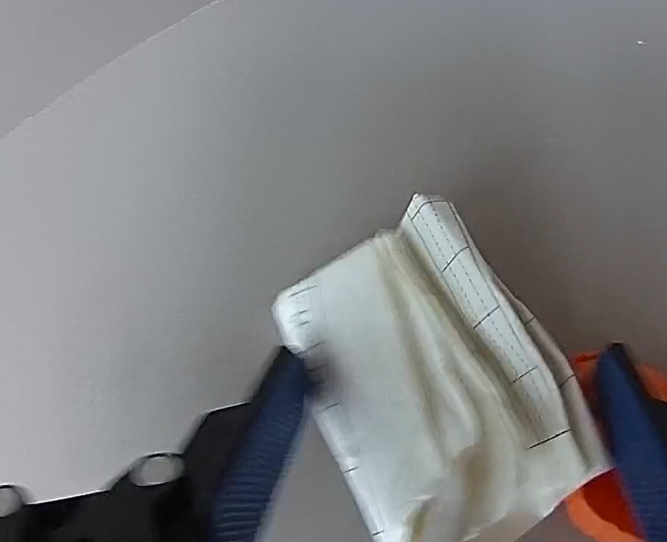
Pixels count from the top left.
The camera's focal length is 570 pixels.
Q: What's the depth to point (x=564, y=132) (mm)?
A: About 180 mm.
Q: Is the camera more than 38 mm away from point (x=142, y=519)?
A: Yes
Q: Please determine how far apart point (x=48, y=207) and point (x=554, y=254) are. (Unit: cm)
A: 15.4 cm
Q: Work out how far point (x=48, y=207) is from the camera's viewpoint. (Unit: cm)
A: That's 16.1 cm.
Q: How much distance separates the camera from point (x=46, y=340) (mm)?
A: 140 mm from the camera.
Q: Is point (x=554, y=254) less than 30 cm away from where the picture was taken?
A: Yes
